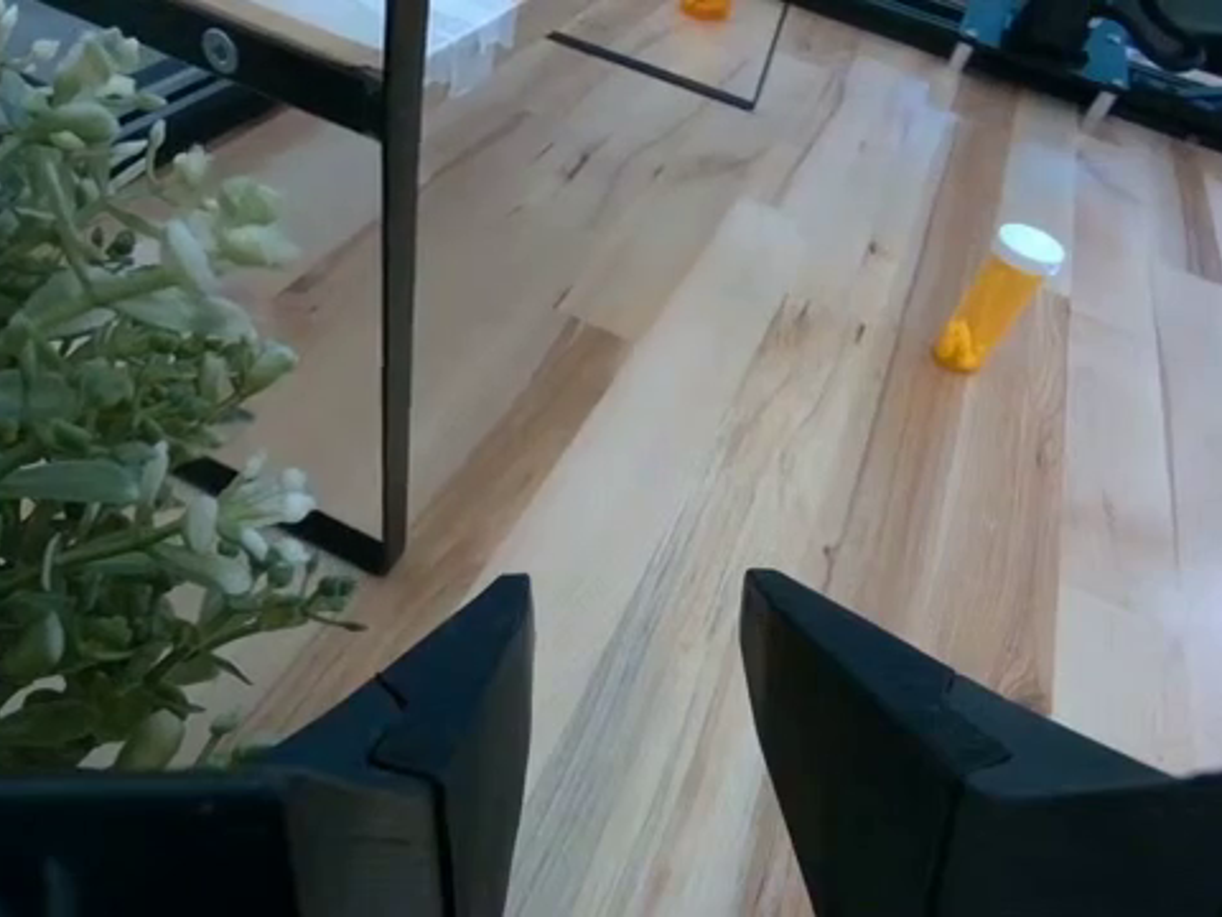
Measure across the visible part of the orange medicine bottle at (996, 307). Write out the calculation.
Physical size ≈ 6.4 cm
Endpoints: (963, 370), (1039, 229)
Apparent size = sqrt((1039 - 963)^2 + (370 - 229)^2) = 160 px
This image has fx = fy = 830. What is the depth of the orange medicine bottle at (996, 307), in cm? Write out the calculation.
Depth = focal length * physical size / apparent size = 830 * 6.4 / 160 = 33.2 cm
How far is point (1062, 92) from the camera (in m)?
0.61
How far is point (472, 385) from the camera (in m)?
0.31
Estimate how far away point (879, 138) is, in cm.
51.5
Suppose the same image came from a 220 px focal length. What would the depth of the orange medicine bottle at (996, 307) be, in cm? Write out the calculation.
Depth = focal length * physical size / apparent size = 220 * 6.4 / 160 = 8.8 cm
